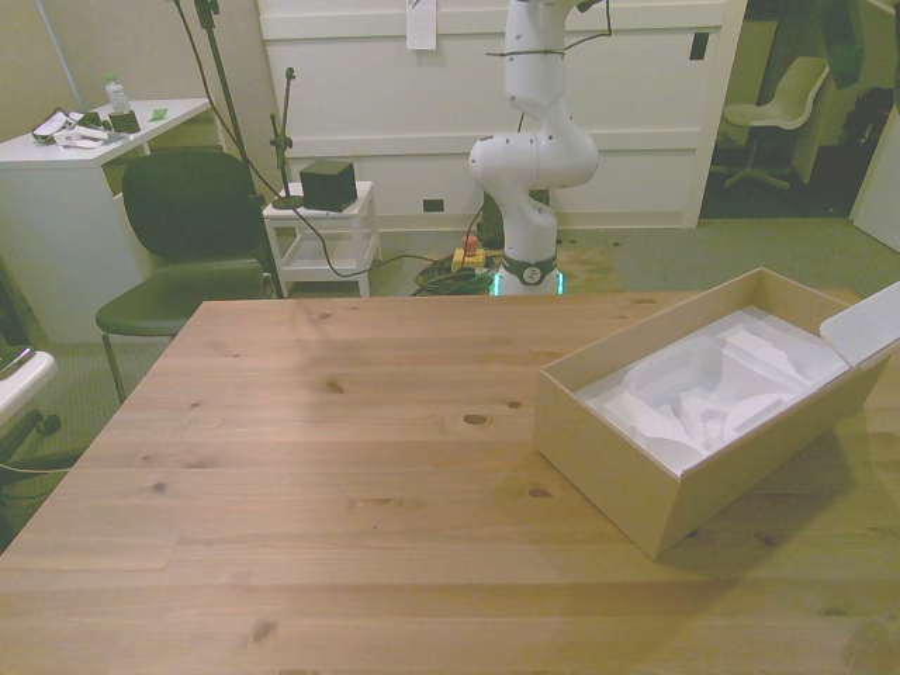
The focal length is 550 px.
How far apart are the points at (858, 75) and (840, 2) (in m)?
0.06
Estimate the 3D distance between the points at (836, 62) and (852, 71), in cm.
1.7
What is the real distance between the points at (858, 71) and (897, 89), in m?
0.09
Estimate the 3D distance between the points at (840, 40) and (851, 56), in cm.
1.8
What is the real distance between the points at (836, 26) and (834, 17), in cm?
0.7
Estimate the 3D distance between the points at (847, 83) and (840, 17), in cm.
5.2
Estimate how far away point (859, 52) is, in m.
0.43
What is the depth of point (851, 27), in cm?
43.5
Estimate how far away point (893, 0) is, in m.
0.50
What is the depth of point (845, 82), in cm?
44.3
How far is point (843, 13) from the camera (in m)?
0.44
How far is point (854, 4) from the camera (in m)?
0.43
